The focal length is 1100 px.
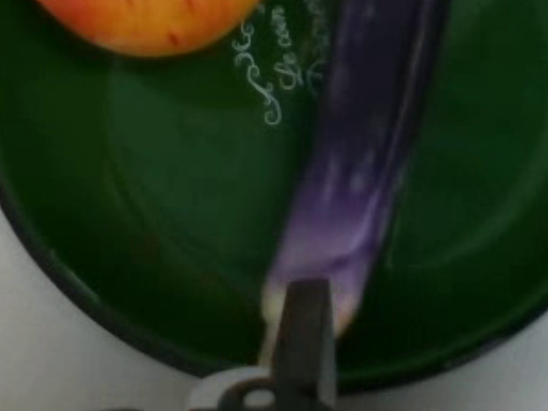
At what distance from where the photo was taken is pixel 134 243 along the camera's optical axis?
368mm

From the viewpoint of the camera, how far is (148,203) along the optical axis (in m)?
0.38

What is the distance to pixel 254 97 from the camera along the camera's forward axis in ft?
1.24

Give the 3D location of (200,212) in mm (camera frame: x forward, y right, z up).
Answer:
(374, -25, -2)

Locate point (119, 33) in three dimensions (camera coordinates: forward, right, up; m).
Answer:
(0.328, -0.045, 0.050)

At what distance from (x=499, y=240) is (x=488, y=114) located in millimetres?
43

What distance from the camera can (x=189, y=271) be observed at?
1.202ft

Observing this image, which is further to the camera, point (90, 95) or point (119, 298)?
point (90, 95)

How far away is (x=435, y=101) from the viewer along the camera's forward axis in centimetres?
36.2

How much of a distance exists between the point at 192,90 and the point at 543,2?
0.12 meters

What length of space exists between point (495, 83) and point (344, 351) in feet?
0.34

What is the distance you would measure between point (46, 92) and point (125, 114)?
0.086ft

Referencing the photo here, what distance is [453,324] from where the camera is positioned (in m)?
0.33

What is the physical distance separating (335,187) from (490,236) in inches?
2.24

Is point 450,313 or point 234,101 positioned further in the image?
point 234,101

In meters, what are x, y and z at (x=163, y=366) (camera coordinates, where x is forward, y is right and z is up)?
(0.372, -0.036, -0.053)

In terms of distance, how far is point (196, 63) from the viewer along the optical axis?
382 millimetres

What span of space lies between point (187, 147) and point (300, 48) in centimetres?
5.1

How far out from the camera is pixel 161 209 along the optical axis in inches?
14.78

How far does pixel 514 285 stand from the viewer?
332mm

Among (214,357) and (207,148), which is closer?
(214,357)
